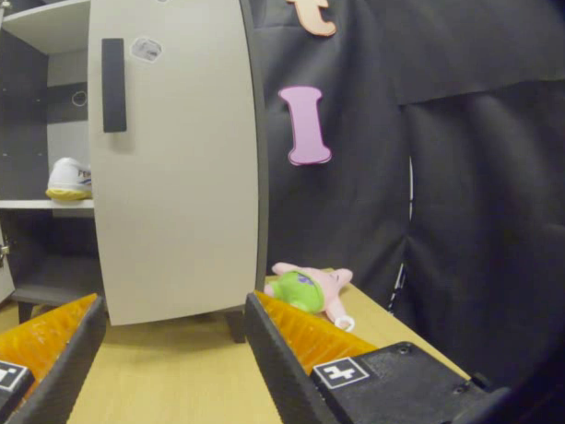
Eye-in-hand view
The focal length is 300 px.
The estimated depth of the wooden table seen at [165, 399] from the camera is 0.35 m.
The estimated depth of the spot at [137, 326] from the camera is 0.53 m.
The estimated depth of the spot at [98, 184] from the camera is 0.35 m.
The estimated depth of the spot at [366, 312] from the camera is 0.75 m.
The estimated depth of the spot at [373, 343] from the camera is 0.61 m.
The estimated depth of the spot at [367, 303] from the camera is 0.79 m.
